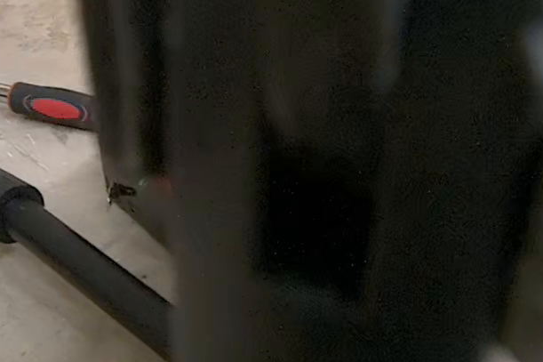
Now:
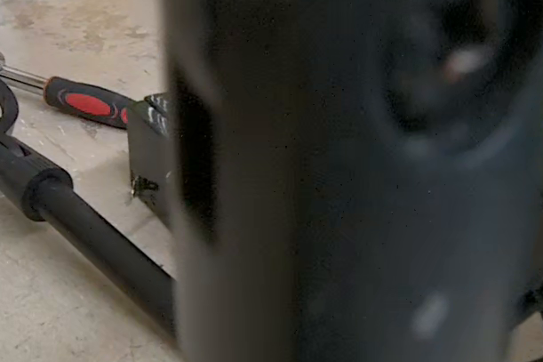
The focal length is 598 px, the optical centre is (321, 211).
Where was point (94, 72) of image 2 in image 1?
[61, 72]
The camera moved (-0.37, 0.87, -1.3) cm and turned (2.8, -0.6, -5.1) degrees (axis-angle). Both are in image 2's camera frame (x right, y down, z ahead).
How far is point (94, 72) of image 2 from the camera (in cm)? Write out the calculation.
Same point in image 1: (61, 72)
Lens distortion: small, but non-square pixels can throw off triangulation
Depth by eye ~ 43.6 cm
